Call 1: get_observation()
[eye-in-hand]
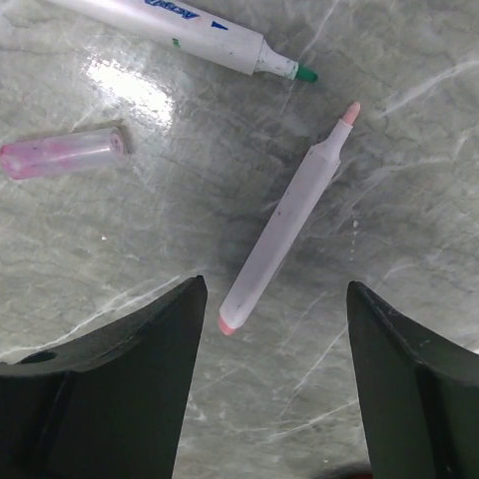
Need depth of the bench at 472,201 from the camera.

163 millimeters

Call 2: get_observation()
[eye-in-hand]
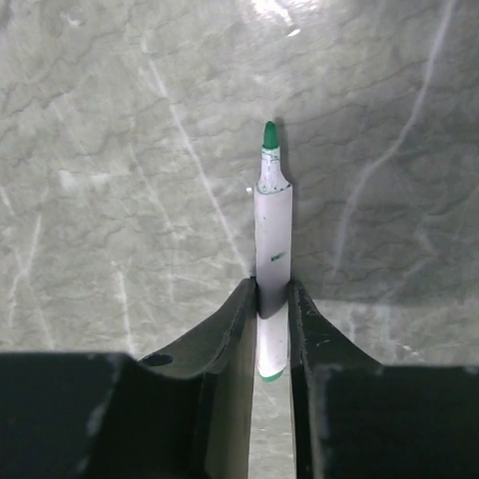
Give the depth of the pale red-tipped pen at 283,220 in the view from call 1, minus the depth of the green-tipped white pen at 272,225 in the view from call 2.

30 millimeters

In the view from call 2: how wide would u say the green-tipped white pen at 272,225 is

12 millimeters

